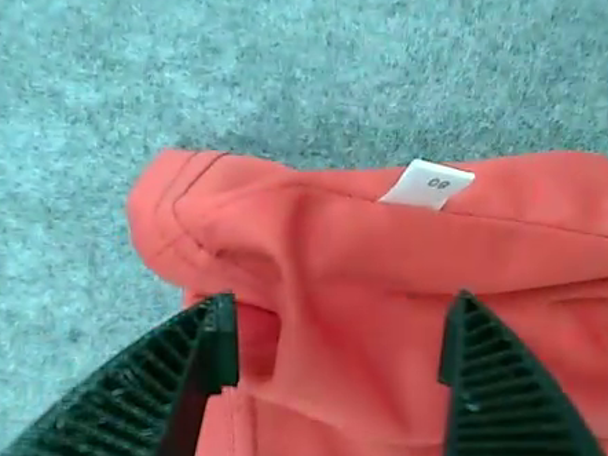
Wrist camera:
(1) Give me the range from the camera to pixel 431,68. Use centimetres.
Solution: 17.8 cm
(2) need distance pixel 369,182 to pixel 431,68
Use centimetres.
Solution: 4.0 cm
(3) What's the z-distance of pixel 369,182 from the camera? Use centimetres.
Solution: 16.6 cm
(4) Estimate how far from the lens pixel 575,267 is. Use centimetres.
Solution: 17.3 cm
(5) What's the length of the vector from pixel 421,50 to pixel 484,229? Use centimetres.
Solution: 5.3 cm
(6) please estimate depth for pixel 571,150
Use centimetres.
Solution: 17.8 cm
(7) Could you work out the distance between pixel 571,150 and pixel 575,267? Use centimetres.
Solution: 3.2 cm
(8) What depth does the camera see pixel 484,229 at? Use centimetres.
Solution: 16.8 cm
